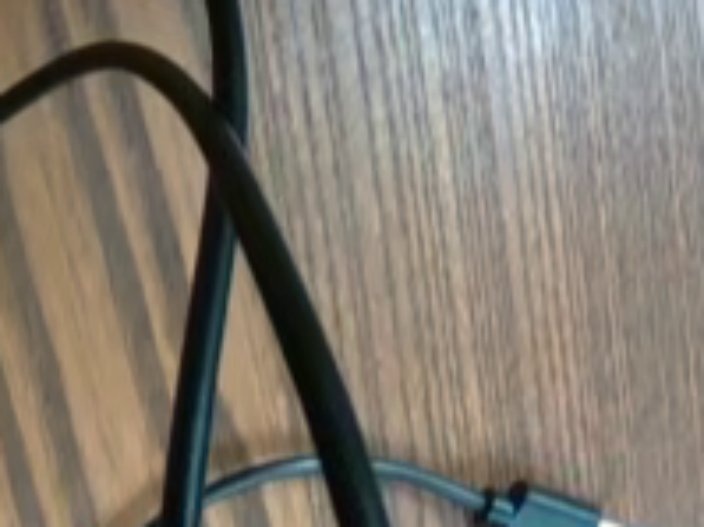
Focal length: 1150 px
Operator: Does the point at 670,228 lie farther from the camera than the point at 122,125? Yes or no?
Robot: yes
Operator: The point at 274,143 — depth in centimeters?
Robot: 21.3 centimetres
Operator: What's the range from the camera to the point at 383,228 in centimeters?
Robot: 22.1 centimetres
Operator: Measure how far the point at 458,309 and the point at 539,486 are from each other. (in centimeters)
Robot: 4.0 centimetres
